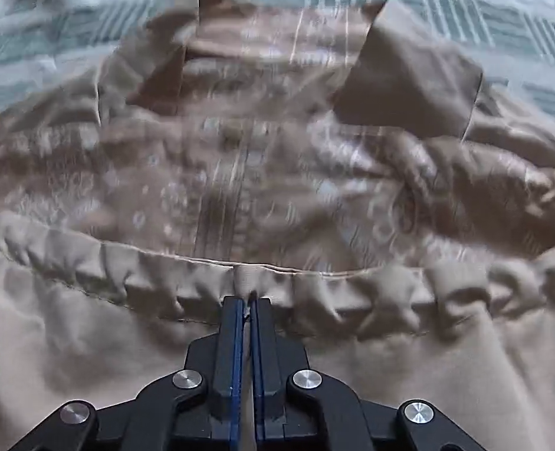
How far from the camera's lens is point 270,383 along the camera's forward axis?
0.246ft

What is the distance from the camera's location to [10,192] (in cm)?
15.5

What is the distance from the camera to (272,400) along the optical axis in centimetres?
7.1

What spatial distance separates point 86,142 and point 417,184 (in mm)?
149

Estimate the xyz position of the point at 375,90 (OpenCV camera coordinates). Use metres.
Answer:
(0.044, -0.058, 0.149)

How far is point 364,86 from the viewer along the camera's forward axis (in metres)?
0.151

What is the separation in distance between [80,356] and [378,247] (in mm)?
117

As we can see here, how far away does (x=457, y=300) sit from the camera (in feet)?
0.378

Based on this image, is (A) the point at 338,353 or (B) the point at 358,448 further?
(A) the point at 338,353

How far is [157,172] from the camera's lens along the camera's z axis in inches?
5.88

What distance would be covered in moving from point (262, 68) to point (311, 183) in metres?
0.067

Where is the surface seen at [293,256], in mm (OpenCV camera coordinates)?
(6, 11, 132)

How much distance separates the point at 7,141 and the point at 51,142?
0.121 ft

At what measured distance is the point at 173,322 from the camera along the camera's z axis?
0.122 m

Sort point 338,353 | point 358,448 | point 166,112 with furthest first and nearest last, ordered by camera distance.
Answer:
point 166,112 → point 338,353 → point 358,448

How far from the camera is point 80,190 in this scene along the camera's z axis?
0.498ft

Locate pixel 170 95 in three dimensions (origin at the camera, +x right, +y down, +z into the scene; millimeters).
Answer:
(-52, -63, 166)

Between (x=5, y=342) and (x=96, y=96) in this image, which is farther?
(x=96, y=96)

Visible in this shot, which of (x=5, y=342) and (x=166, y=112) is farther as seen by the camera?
(x=166, y=112)

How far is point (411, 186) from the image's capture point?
5.41 inches

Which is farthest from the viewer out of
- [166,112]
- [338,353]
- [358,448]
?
[166,112]

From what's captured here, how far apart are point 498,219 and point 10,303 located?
0.692 ft

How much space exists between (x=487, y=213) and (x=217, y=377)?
0.395 ft
